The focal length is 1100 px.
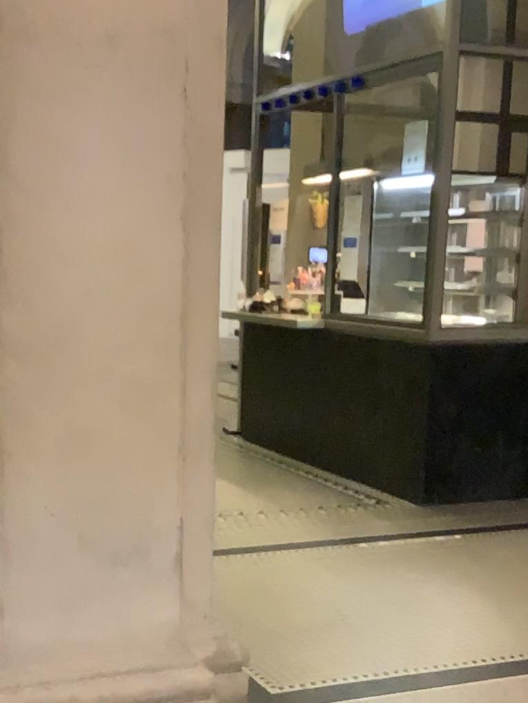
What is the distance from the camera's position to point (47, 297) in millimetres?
2863

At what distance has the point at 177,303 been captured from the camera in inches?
123

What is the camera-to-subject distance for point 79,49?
2841 mm

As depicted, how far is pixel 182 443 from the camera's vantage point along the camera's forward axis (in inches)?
127

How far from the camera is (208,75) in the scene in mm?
3149

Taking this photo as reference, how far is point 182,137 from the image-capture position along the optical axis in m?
3.08

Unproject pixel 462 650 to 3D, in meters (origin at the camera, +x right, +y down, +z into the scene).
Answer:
(0.71, 1.07, 3.95)

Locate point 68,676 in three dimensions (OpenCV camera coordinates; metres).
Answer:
(-0.53, 0.89, 2.94)

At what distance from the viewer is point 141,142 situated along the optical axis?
296 cm

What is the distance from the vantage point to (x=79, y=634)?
2966mm

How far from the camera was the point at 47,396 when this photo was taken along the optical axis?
114 inches

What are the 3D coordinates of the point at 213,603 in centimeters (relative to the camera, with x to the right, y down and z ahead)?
(-17, 84, 364)
